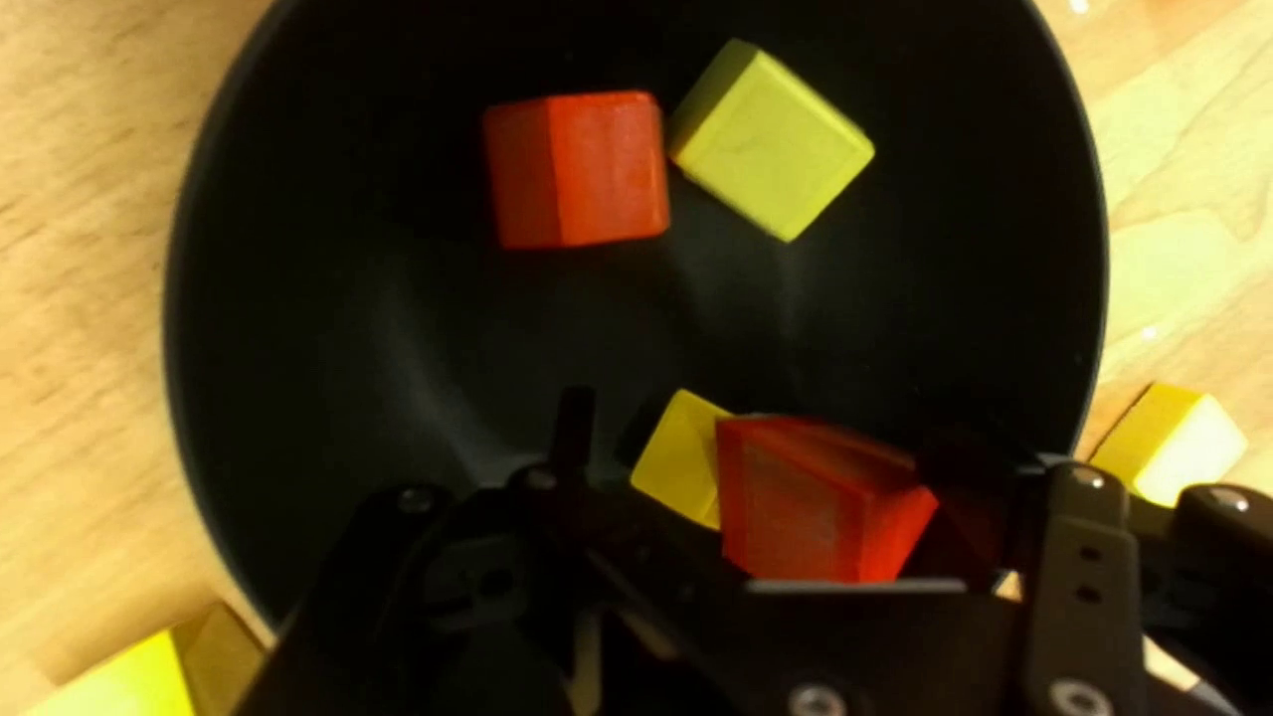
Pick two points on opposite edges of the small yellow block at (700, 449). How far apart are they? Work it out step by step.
True size ≈ 2.9 cm
Opposite edges: (671, 508), (722, 409)
Size in the image = √((722 − 671)² + (508 − 409)²) = 111 px
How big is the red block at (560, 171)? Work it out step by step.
True size ≈ 3.6 cm
Opposite edges: (491, 178), (664, 161)
Size in the image = √((664 − 491)² + (178 − 161)²) = 174 px
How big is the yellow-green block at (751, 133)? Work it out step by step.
True size ≈ 3.9 cm
Opposite edges: (693, 87), (832, 198)
Size in the image = √((832 − 693)² + (198 − 87)²) = 178 px
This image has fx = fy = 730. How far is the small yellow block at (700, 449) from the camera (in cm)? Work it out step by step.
Distance from the camera = focal length × true size / size in the image = 730 × 2.9 / 111 = 19.1 cm
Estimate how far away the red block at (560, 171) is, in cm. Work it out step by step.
Distance from the camera = focal length × true size / size in the image = 730 × 3.6 / 174 = 15.1 cm
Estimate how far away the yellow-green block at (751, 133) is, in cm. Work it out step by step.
Distance from the camera = focal length × true size / size in the image = 730 × 3.9 / 178 = 16.0 cm
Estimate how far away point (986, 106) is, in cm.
14.9
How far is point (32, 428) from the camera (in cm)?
15.9
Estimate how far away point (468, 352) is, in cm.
17.7
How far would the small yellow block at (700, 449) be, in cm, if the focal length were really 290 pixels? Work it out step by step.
Distance from the camera = focal length × true size / size in the image = 290 × 2.9 / 111 = 7.6 cm
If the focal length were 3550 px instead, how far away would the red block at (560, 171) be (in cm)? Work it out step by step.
Distance from the camera = focal length × true size / size in the image = 3550 × 3.6 / 174 = 73.4 cm
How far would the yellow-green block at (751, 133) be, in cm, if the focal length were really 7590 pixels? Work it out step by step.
Distance from the camera = focal length × true size / size in the image = 7590 × 3.9 / 178 = 166.3 cm
